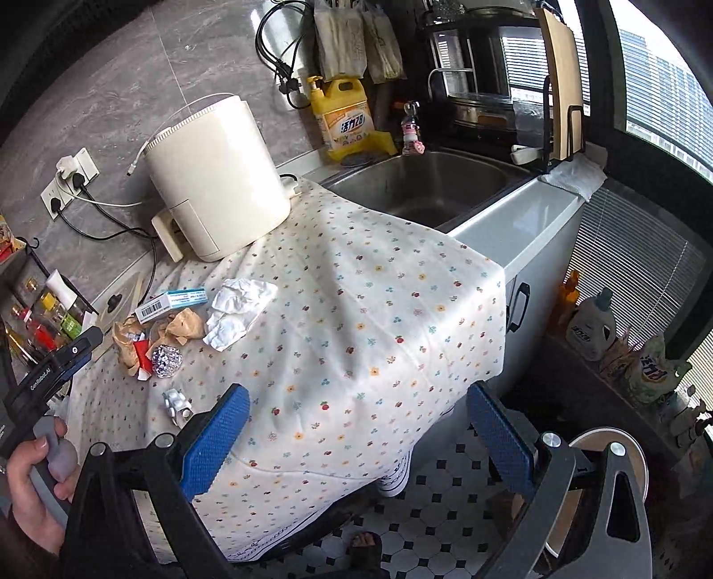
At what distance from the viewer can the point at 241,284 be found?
326mm

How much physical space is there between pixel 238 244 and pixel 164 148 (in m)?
0.217

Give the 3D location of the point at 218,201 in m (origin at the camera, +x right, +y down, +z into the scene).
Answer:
(-0.219, -0.165, 0.373)

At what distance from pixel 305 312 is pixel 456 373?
192 mm

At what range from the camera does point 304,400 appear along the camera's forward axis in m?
0.229

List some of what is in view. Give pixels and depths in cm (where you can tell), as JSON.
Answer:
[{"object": "steel sink", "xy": [428, 186], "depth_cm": 61.4}, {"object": "round bin lid", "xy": [584, 506]}]

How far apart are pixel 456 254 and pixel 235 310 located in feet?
0.895

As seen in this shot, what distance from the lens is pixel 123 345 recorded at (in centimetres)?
26.6

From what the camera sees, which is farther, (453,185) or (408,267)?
(453,185)

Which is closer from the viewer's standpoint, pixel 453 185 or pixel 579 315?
pixel 453 185

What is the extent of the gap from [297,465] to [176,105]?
2.376ft

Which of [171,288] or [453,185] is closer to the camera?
[171,288]

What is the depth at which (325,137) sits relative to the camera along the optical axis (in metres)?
0.592

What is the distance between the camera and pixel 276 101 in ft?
1.692

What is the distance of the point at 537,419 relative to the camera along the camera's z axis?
858 mm

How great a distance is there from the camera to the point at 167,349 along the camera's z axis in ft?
0.947

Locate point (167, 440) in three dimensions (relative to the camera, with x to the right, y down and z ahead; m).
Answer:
(-0.061, 0.044, 0.065)

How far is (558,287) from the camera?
57.3 cm
